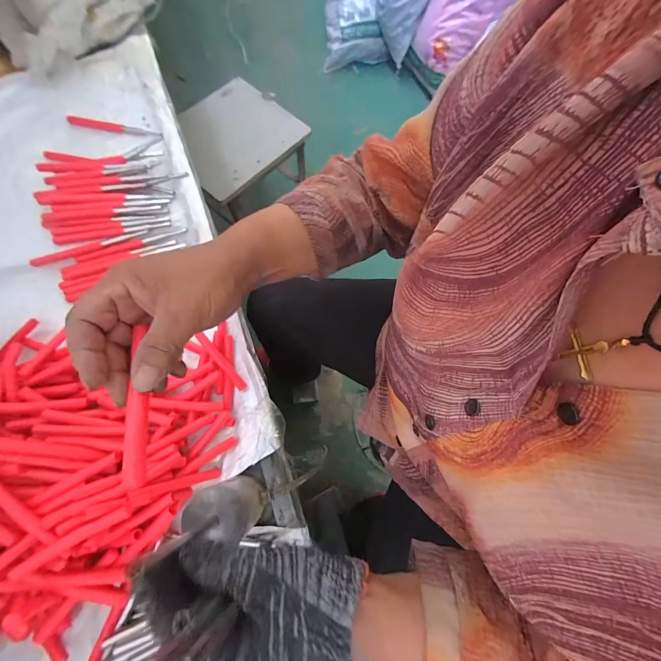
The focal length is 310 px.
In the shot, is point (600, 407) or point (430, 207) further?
point (430, 207)

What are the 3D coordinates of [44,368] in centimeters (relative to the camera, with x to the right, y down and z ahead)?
(-37.2, 5.0, 40.8)

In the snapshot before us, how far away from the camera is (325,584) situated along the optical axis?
0.20 meters

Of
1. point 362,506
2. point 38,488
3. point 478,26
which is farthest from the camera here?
point 478,26

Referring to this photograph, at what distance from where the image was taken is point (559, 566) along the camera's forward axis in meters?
0.18

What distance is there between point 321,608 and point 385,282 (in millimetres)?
445

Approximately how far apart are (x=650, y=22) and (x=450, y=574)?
33.7 centimetres

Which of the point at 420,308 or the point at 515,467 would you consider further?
the point at 420,308

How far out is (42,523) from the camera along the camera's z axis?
0.31 m

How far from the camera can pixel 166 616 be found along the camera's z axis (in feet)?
0.58

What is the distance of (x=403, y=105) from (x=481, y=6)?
38.7 centimetres

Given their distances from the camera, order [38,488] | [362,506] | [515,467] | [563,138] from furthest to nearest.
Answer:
1. [362,506]
2. [38,488]
3. [515,467]
4. [563,138]

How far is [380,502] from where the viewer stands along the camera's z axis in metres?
0.76

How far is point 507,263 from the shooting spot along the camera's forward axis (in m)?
0.20

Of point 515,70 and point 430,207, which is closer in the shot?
point 515,70

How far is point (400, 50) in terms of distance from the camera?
126.5cm

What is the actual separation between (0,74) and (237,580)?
926mm

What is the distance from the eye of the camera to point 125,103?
0.57m

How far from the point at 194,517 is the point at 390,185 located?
1.172ft

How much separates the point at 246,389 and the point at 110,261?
301mm

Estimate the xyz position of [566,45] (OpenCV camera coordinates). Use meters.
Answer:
(0.114, -0.138, 0.152)

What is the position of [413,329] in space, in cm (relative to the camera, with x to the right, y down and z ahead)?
(7.1, -0.1, 26.9)

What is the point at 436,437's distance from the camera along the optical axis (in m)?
0.25
